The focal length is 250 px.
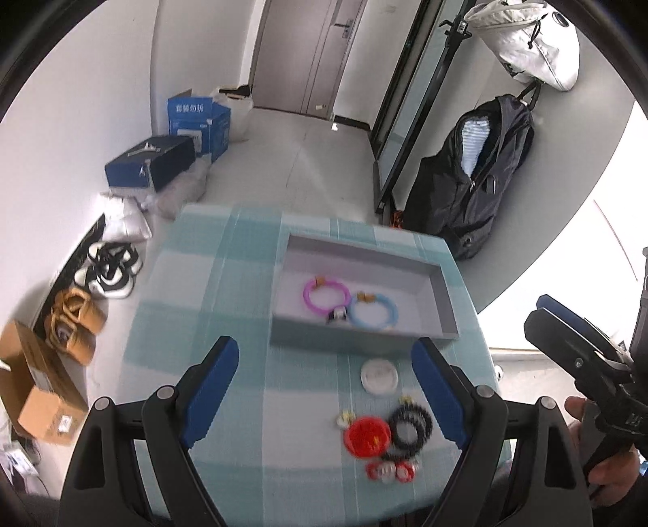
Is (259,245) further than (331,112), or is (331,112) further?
(331,112)

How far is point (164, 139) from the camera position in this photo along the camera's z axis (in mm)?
813

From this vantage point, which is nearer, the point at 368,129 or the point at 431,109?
the point at 431,109

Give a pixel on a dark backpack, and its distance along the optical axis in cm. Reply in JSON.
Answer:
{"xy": [474, 178], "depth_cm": 42.6}

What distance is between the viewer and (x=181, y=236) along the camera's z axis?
0.28 m

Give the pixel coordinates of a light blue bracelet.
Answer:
[374,312]

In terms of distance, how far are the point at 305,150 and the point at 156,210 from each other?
104.6 cm

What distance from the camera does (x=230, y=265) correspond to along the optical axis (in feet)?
0.92

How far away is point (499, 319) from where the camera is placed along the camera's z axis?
0.53 m

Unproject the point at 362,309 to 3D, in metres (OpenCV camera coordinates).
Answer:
(0.045, 0.038, 0.283)

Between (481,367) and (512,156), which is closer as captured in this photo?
(481,367)

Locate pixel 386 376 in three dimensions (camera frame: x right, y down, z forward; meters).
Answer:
(0.065, 0.104, 0.240)

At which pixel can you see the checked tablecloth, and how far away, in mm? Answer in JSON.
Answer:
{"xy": [202, 324], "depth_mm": 227}

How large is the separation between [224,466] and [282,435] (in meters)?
0.06

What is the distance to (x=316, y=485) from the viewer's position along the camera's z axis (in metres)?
0.16

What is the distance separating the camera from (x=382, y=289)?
30.7cm

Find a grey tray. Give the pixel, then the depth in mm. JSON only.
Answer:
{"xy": [443, 302], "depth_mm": 254}

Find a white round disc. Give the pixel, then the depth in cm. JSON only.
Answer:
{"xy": [378, 374], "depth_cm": 23.9}

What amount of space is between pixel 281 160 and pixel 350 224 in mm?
1162

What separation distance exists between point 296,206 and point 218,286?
887 millimetres

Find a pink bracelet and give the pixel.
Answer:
(326,295)

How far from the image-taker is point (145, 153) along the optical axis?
697 mm

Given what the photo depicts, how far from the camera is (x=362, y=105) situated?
1.92 meters
